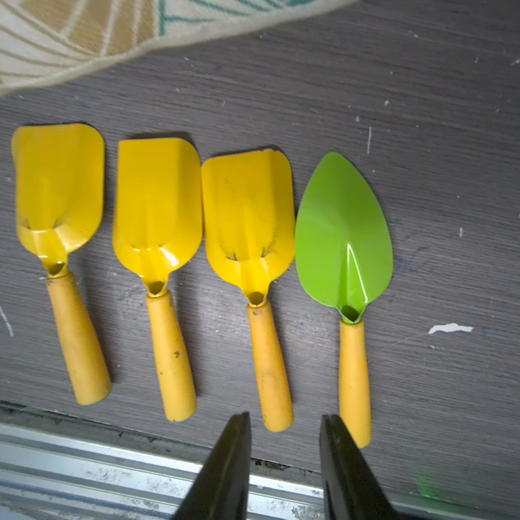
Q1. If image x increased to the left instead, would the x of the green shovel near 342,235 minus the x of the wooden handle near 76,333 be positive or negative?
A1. Negative

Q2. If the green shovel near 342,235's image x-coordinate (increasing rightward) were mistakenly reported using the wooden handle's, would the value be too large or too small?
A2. Too small

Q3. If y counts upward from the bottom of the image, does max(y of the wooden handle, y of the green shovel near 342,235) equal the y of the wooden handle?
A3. No

